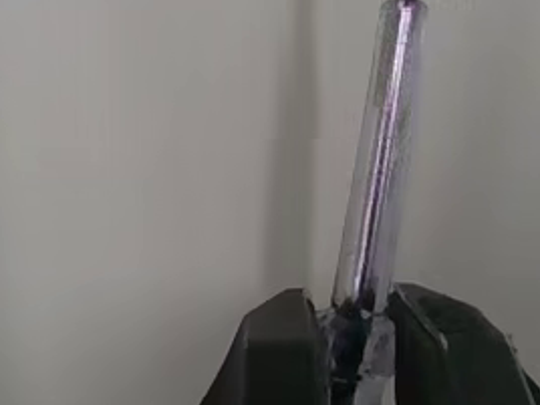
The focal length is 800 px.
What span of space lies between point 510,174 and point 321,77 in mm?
31

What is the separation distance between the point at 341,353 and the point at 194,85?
44 millimetres

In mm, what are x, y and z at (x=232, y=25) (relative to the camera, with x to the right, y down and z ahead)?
(-5, -25, 116)

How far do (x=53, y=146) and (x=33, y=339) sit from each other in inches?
1.06

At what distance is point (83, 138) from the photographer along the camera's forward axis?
0.112 meters

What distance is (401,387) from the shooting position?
85 mm

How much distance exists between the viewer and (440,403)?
0.071 meters

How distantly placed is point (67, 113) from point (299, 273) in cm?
3.9

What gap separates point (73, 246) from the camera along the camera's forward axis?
110 mm

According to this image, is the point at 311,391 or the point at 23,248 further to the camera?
the point at 23,248

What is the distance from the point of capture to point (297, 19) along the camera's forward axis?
11.6 centimetres

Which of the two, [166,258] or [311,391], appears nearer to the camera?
[311,391]

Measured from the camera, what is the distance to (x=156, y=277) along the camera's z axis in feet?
0.364

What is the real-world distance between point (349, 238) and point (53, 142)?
0.044 m

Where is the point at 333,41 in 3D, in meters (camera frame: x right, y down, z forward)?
(0.009, -0.023, 0.116)

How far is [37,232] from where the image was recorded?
11.0 cm

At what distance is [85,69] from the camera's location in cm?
11.3

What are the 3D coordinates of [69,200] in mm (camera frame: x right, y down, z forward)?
(-28, 0, 111)

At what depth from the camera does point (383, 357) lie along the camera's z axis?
0.316 ft

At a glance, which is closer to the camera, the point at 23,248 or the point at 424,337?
the point at 424,337

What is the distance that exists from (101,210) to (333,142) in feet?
0.112
